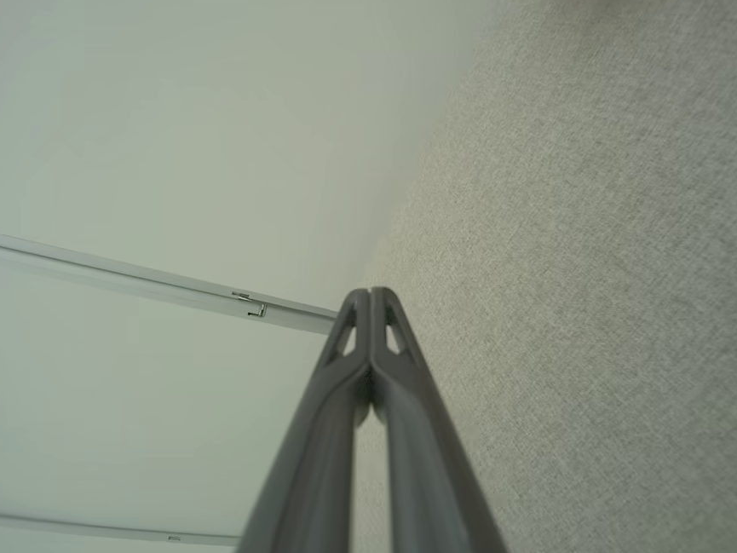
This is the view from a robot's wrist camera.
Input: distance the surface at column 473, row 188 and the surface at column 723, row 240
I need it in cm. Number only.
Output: 13.8
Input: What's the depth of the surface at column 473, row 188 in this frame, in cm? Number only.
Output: 25.2
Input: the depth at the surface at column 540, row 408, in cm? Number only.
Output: 17.9
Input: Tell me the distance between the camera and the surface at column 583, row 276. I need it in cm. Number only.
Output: 17.1
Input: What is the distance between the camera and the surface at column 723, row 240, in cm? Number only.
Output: 13.0
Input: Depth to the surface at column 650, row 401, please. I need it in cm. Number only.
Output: 14.3
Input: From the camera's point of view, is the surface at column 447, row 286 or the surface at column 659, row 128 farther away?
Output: surface at column 447, row 286
